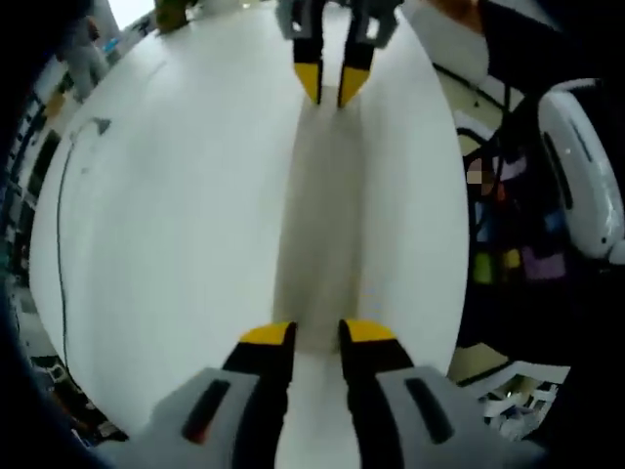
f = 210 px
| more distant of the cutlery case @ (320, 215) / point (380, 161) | point (380, 161) |
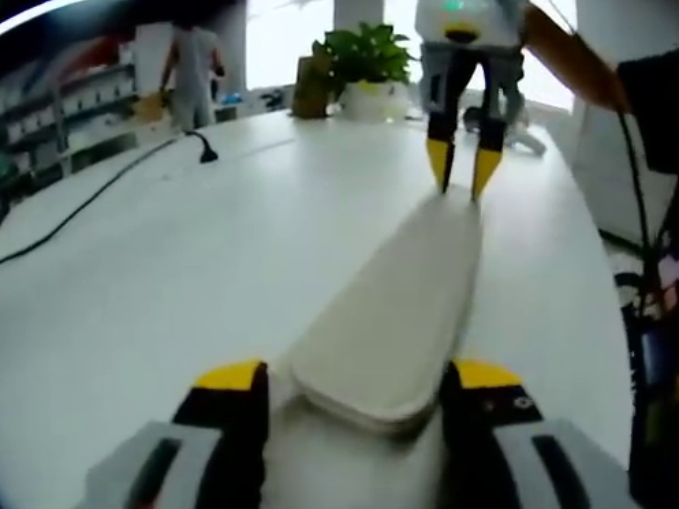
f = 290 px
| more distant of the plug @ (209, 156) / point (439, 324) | the plug @ (209, 156) |
